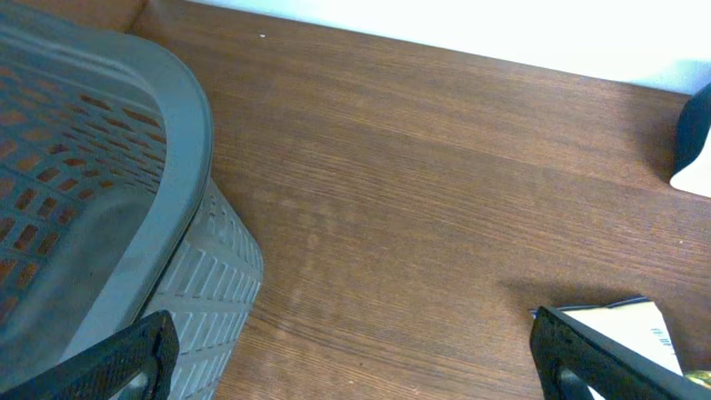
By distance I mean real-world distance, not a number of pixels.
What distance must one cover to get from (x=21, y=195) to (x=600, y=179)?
62.6cm

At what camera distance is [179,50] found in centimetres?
54.2

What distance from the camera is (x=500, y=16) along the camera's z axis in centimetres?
45.1

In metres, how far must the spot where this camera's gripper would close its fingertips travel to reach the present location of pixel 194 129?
0.111

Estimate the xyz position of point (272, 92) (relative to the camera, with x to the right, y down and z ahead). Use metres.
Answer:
(-0.119, -0.152, 0.506)

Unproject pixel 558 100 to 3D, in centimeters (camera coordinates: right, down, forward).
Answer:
(26.7, -13.4, 47.7)

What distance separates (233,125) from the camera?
1.610 ft

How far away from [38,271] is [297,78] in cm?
38.0

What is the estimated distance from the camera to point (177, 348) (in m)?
0.097

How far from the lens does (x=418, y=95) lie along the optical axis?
49.1 centimetres

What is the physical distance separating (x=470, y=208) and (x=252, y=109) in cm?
31.8

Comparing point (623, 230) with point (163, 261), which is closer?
point (163, 261)

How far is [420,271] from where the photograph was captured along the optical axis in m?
0.410

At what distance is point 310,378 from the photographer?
378mm

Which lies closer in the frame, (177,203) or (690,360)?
(177,203)

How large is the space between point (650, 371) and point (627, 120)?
51.3cm

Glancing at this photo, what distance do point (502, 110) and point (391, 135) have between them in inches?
5.96

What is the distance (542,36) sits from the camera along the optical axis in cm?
45.7

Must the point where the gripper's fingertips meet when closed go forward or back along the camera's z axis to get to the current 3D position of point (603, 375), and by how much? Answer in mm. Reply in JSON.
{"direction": "back", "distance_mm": 27}

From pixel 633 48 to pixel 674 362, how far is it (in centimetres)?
35.4

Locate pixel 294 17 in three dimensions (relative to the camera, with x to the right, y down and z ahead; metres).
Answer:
(-0.096, -0.282, 0.551)

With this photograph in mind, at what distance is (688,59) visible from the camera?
42.7cm

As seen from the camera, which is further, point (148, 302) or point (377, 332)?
point (377, 332)

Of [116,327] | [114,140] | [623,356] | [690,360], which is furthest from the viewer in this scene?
[690,360]

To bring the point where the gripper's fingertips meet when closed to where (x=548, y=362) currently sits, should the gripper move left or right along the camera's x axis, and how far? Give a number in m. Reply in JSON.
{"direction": "right", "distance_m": 0.047}

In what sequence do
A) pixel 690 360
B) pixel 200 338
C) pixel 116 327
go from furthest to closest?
1. pixel 690 360
2. pixel 200 338
3. pixel 116 327

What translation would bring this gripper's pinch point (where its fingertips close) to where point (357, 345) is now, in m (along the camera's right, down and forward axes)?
(0.001, 0.121, 0.292)
